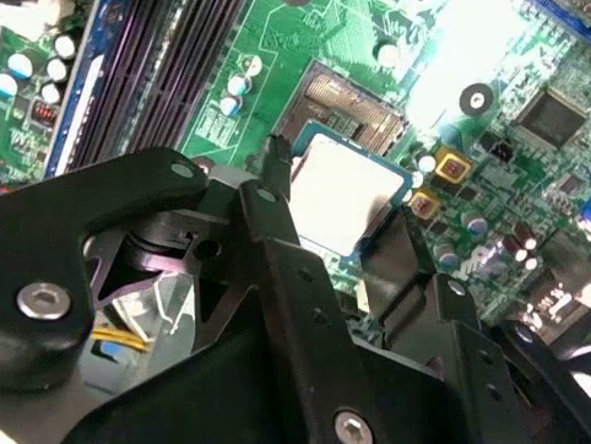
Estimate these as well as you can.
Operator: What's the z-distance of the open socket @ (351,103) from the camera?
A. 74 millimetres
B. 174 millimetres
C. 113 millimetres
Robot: B. 174 millimetres
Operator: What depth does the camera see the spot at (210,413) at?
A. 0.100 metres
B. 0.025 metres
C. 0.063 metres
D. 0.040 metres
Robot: C. 0.063 metres
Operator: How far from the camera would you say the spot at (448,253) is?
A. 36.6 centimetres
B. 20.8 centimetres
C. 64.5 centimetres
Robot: B. 20.8 centimetres
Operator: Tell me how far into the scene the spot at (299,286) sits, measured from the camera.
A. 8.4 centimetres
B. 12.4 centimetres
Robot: A. 8.4 centimetres
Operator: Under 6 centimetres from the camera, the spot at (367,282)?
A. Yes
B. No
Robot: B. No
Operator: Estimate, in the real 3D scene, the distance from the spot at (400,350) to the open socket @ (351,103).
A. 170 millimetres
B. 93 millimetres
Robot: B. 93 millimetres
